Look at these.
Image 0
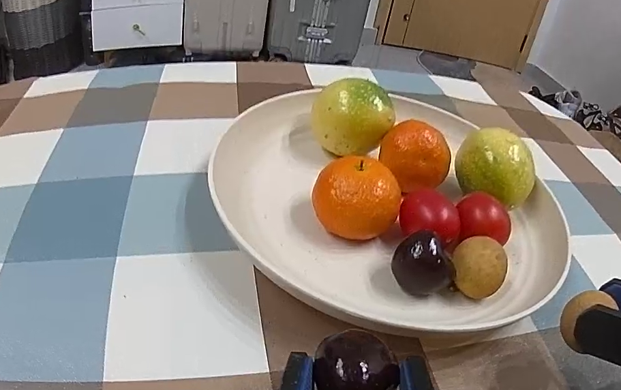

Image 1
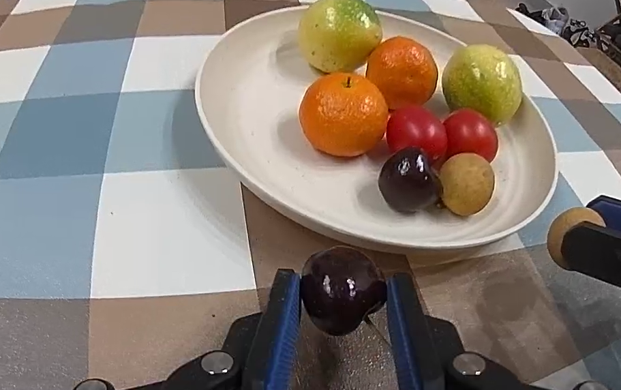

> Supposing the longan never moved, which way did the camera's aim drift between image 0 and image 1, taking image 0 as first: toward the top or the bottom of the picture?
the bottom
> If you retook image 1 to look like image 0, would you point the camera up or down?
up
